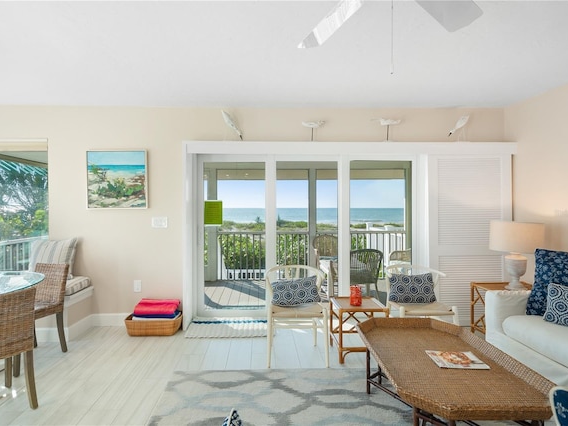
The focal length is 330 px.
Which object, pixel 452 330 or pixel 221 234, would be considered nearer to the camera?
pixel 452 330

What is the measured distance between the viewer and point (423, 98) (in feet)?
11.6

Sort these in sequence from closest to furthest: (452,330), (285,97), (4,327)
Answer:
(4,327)
(452,330)
(285,97)

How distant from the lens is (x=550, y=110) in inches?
131

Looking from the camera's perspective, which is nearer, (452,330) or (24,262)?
(452,330)

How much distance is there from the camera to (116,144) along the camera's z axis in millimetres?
3629

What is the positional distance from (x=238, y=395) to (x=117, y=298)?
211 centimetres

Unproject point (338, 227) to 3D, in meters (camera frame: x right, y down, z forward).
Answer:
(0.64, 0.17, 3.91)

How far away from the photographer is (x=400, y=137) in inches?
152

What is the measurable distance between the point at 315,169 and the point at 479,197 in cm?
188

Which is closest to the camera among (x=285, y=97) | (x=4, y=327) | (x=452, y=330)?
(x=4, y=327)

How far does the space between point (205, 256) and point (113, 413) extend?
2.03 meters

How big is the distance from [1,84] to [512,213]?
5.43 m

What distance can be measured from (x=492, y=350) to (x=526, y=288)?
62.7 inches

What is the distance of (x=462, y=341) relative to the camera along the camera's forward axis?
2246 mm

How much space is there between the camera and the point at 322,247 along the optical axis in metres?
3.96

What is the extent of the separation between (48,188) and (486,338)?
182 inches

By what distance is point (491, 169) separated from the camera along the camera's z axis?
12.5 feet

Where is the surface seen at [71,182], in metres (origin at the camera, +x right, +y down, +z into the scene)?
(-2.40, -0.34, 3.60)

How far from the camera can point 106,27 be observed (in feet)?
6.82

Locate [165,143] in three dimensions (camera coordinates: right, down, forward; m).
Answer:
(-1.36, -0.79, 3.68)

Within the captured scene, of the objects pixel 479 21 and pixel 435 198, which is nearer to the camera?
pixel 479 21

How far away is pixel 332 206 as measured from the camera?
395cm
